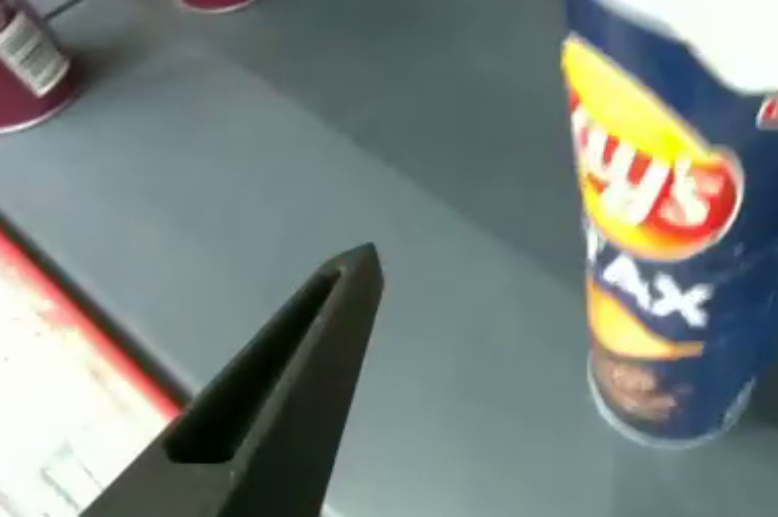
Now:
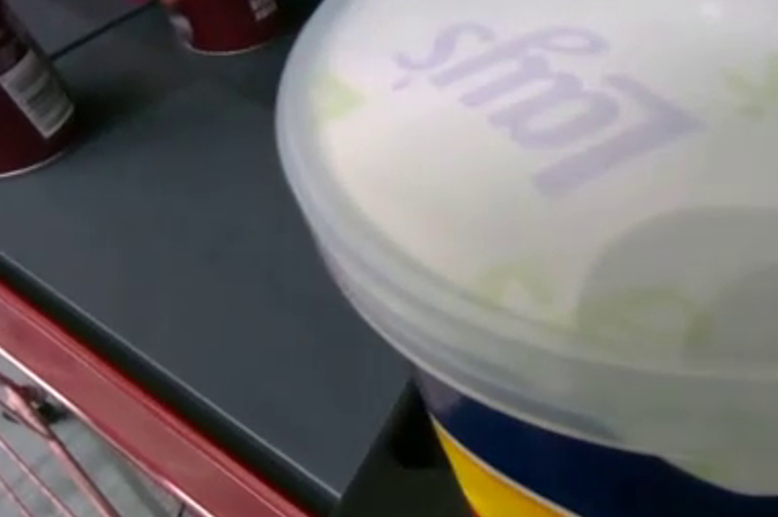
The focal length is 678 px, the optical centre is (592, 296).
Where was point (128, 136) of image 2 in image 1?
[119, 93]
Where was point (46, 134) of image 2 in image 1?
[40, 92]
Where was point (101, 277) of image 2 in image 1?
[82, 233]
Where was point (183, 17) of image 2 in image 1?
out of view
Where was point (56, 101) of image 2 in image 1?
[49, 60]
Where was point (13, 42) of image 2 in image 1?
[1, 6]
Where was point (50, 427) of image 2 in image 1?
hidden
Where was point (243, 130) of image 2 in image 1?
[223, 90]
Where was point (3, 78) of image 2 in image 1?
out of view
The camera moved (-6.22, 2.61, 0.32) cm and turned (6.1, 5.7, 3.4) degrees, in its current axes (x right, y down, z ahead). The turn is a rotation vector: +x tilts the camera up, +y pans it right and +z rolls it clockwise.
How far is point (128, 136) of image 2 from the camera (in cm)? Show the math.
Match in image 1: (119, 93)
Lens distortion: too large to triangulate
Estimated depth ≈ 34.8 cm
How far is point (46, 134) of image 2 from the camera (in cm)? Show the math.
Match in image 1: (40, 92)
Lens distortion: too large to triangulate
Estimated depth ≈ 32.4 cm
